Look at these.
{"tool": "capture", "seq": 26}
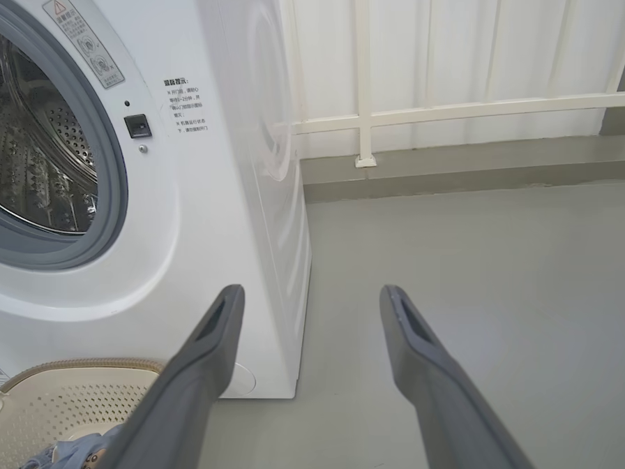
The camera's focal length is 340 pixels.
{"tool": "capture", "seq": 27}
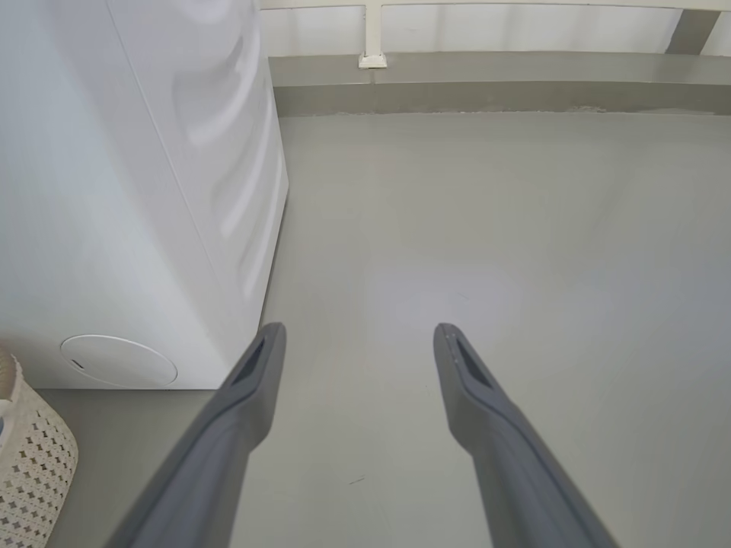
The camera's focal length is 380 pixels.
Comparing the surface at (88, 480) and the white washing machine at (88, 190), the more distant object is the surface at (88, 480).
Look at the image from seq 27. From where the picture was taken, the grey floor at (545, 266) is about 566mm away.
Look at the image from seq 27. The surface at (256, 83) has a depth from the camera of 462mm.
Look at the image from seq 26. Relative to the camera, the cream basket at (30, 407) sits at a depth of 487mm.
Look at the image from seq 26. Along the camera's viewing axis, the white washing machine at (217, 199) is 340mm out.
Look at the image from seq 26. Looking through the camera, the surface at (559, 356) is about 559mm away.
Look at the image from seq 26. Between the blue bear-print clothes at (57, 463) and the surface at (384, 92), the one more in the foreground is the blue bear-print clothes at (57, 463).
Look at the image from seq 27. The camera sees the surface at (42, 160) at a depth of 185mm.
